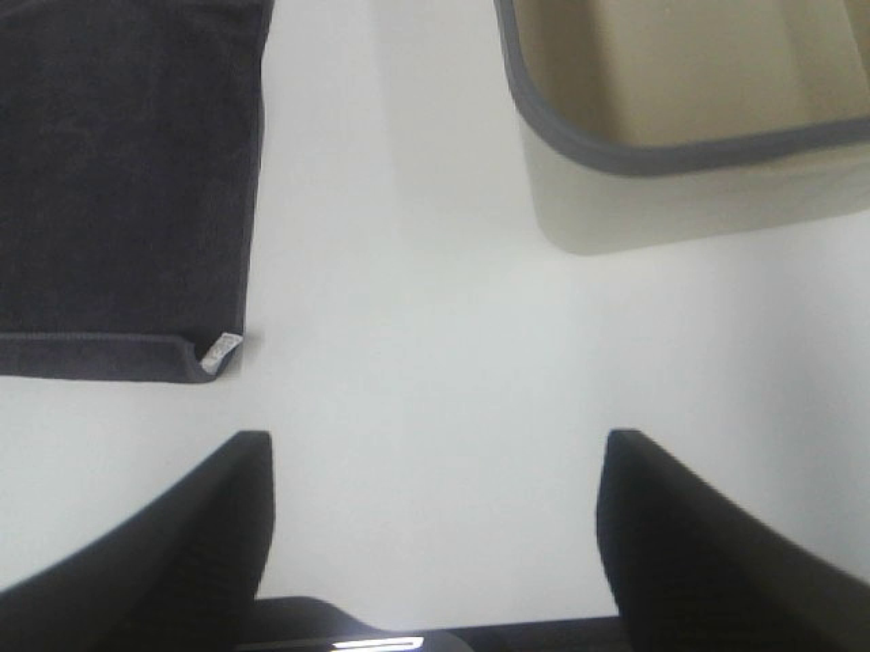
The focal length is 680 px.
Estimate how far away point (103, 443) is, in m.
0.445
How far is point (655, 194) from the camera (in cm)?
27.3
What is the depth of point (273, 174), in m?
0.471
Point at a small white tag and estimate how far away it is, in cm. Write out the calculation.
Position in the image: (222, 349)
Edge pixels: (204, 370), (234, 335)
Size in the image = sqrt((234 - 204)**2 + (370 - 335)**2) = 46 px
Real size ~ 2.9 cm
Depth = focal length * real size / size in the image = 680 * 2.9 / 46 = 42.9 cm
